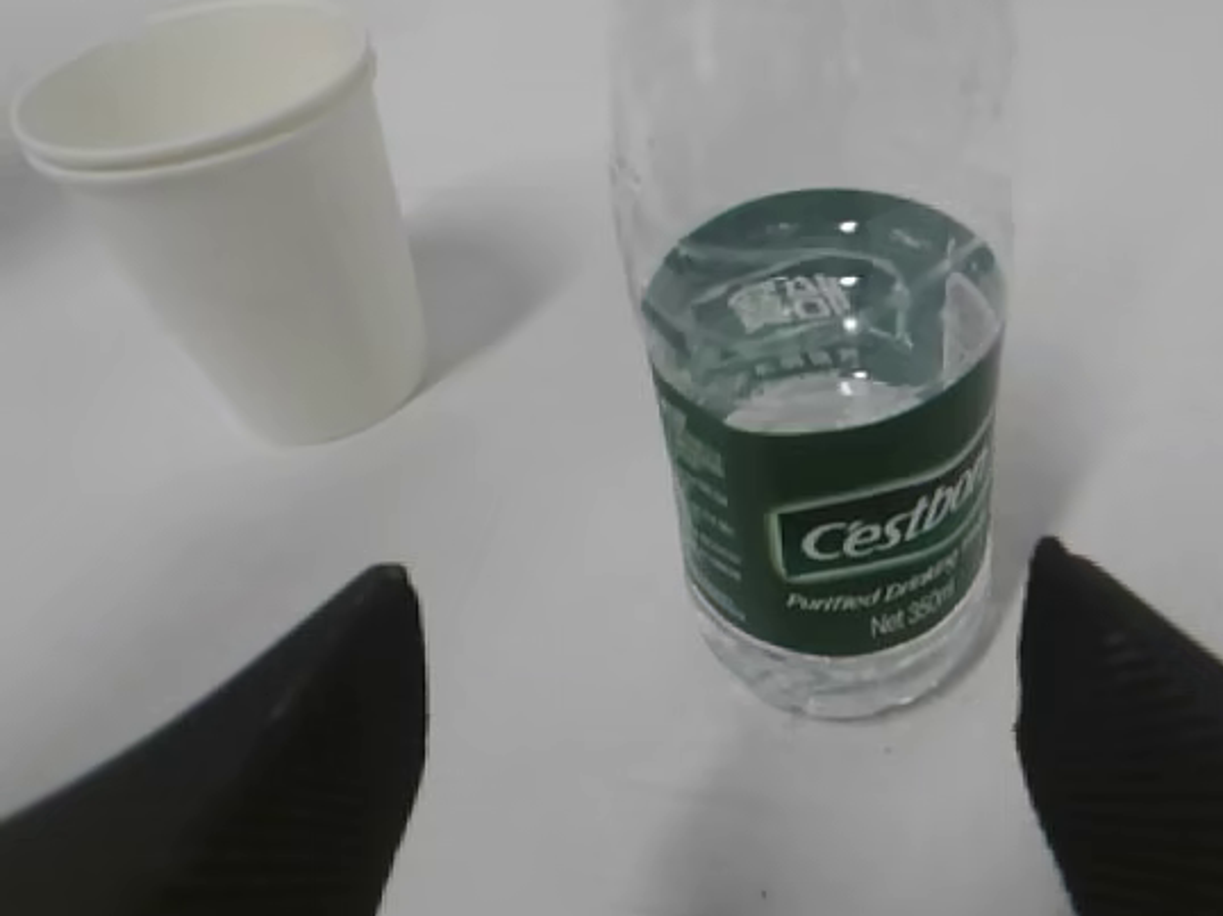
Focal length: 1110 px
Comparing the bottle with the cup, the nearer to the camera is the bottle.
